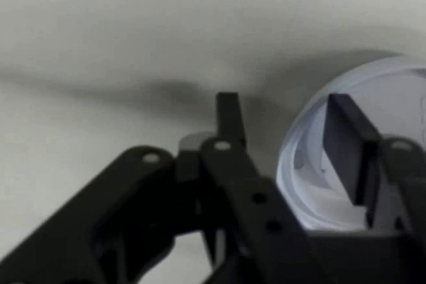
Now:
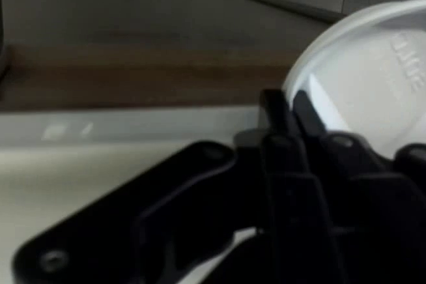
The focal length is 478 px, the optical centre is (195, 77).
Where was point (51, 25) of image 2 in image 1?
out of view
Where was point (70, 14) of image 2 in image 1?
out of view
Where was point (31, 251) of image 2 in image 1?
on the gripper
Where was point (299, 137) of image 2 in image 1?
on the gripper
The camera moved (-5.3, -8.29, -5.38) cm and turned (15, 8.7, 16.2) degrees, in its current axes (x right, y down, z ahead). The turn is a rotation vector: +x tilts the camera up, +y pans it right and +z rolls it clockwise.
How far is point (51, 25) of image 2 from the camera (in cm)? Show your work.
Same point in image 1: out of view, so can't triangulate
Estimated depth: about 50.2 cm
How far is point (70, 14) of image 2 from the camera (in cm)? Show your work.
Same point in image 1: out of view, so can't triangulate
Estimated depth: about 58.4 cm
